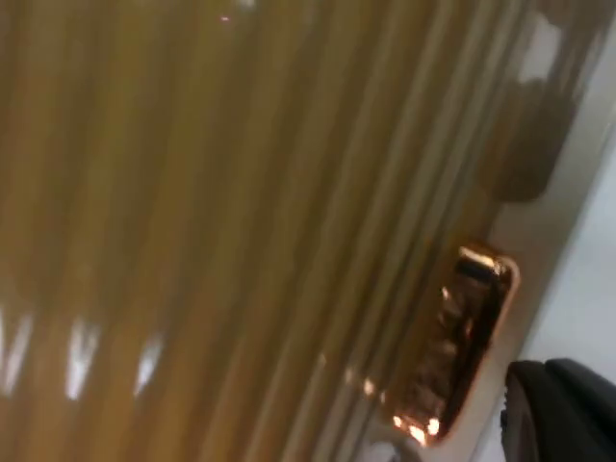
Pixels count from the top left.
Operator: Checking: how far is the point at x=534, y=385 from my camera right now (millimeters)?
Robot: I'd say 105 millimeters.
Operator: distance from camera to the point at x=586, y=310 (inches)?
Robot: About 9.7 inches.
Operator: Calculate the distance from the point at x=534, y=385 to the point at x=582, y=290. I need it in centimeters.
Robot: I get 15.9 centimeters.
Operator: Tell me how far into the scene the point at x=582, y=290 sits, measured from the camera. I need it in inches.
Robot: I'd say 9.7 inches.
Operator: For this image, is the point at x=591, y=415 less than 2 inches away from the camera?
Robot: no
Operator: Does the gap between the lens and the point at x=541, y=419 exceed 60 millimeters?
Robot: yes
